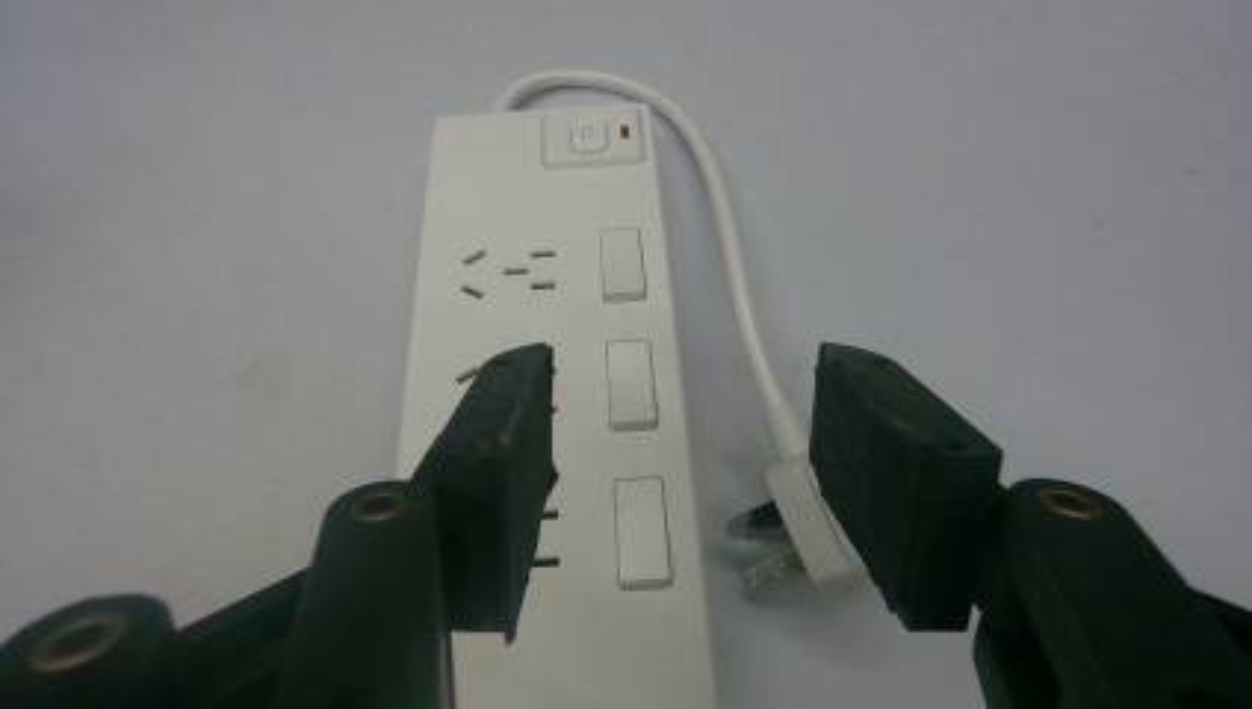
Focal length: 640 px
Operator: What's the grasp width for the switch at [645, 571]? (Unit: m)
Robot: 0.013
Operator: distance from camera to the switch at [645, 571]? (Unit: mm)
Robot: 167
